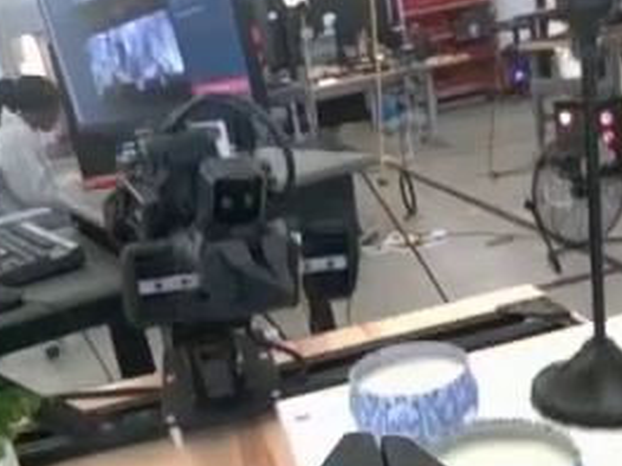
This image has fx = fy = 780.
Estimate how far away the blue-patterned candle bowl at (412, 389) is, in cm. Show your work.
Real size: about 5.7 cm
Edges: (351, 395), (476, 395)
Apparent size = 476 - 351 = 125 px
Depth = focal length * real size / apparent size = 780 * 5.7 / 125 = 35.6 cm
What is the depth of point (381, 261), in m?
3.776
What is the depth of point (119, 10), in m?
1.208
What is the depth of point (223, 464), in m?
0.697
